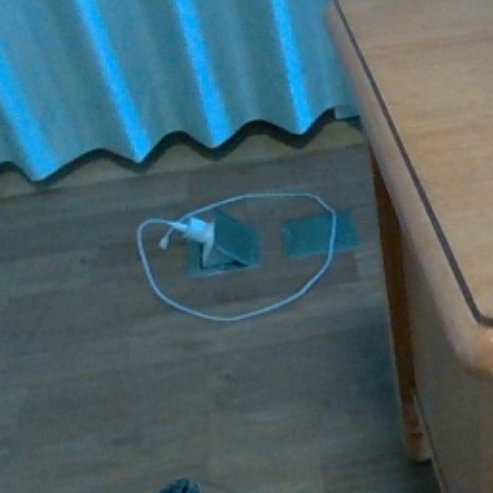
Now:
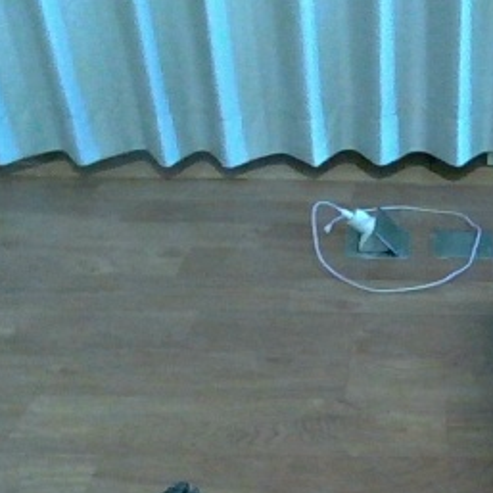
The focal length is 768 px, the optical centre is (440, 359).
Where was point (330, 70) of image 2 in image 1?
[128, 51]
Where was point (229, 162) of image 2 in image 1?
[36, 173]
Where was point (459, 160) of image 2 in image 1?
[300, 126]
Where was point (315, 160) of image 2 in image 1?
[137, 154]
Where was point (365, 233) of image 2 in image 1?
[206, 244]
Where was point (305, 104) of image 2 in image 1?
[109, 96]
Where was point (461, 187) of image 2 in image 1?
[309, 154]
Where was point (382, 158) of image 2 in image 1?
[214, 138]
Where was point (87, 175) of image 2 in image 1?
out of view
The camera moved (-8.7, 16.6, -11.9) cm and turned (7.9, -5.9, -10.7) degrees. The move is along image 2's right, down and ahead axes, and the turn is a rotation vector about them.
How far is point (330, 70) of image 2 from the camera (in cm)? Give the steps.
Same point in image 1: (128, 51)
Lens distortion: small
Corrected for the turn = (128, 51) rotated by (-7.9, 5.9, 10.7) degrees = (276, 134)
Shift in y = 134 - 70 = 64 px
Pixels from centre = 134 - 359 = -225 px
Depth = (focal length * move down - pixels from centre * move ahead) / shift = (768 * 16.6 - (-225) * (-11.9)) / 64 = (12748.8 - 2677.5) / 64 = 10071.3 / 64 = 157.4 cm
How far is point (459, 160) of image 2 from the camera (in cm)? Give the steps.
Same point in image 1: (300, 126)
Lens distortion: small
Corrected for the turn = (300, 126) rotated by (-7.9, 5.9, 10.7) degrees = (417, 225)
Shift in y = 225 - 160 = 65 px
Pixels from centre = 225 - 359 = -134 px
Depth = (focal length * move down - pixels from centre * move ahead) / shift = (768 * 16.6 - (-134) * (-11.9)) / 65 = (12748.8 - 1594.6) / 65 = 11154.2 / 65 = 171.6 cm
